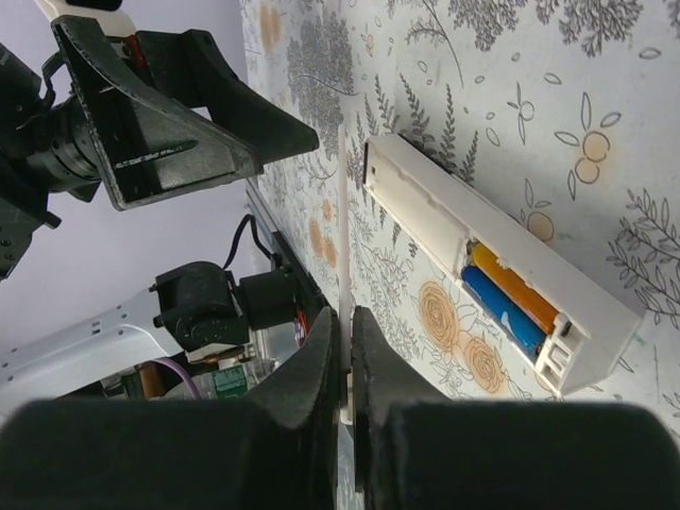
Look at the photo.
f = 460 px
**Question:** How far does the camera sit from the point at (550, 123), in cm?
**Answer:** The camera is 15.3 centimeters from the point at (550, 123).

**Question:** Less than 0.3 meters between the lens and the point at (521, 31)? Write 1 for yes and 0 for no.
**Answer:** 1

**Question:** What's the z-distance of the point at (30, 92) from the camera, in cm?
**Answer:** It's about 29.3 centimeters away.

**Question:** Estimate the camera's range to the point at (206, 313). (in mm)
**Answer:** The point at (206, 313) sits about 465 millimeters away.

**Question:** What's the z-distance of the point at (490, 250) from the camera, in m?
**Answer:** It's 0.162 meters away.

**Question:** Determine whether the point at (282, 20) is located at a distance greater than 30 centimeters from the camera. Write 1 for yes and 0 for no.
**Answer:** 1

